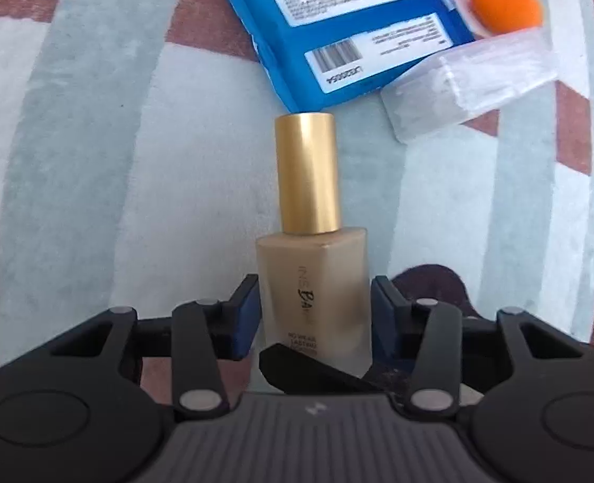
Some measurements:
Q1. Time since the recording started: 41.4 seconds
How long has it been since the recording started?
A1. It has been 41.4 seconds since the recording started.

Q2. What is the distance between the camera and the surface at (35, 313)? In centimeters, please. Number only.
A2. 15.7

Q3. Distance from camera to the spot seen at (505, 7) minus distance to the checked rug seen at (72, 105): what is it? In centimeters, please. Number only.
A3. 3.5

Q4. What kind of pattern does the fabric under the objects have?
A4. Wide crossing stripes

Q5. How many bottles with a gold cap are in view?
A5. There is one bottle with a gold cap.

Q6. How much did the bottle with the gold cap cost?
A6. Can't tell from the photo

